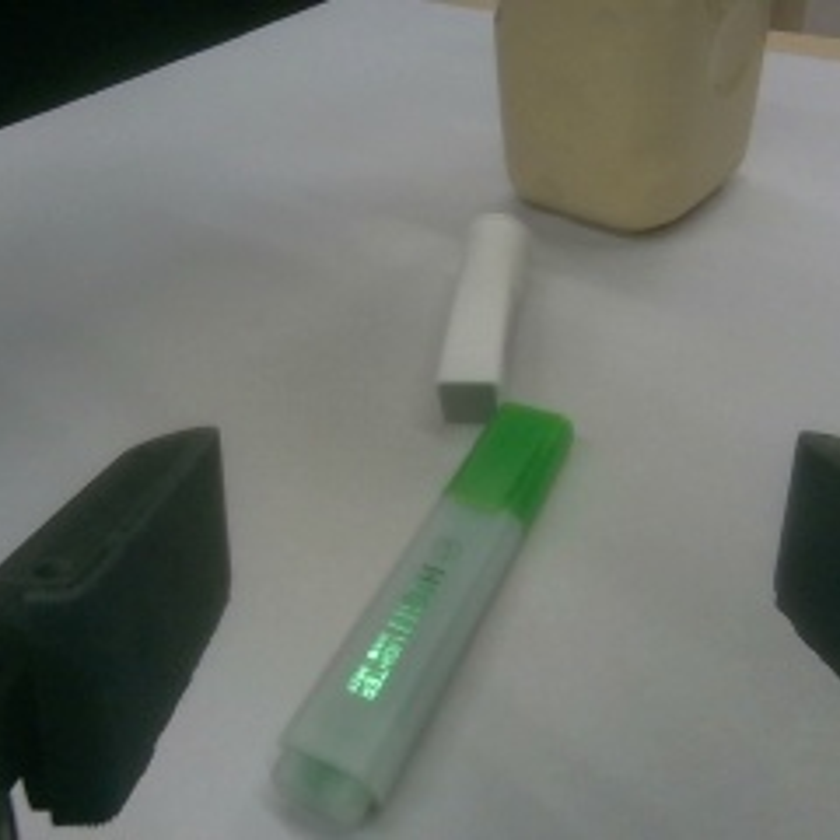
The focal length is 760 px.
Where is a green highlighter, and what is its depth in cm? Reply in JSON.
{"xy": [348, 740], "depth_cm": 15.2}
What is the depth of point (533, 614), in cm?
18.8
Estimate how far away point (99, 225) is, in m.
0.371
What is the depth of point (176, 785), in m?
0.167
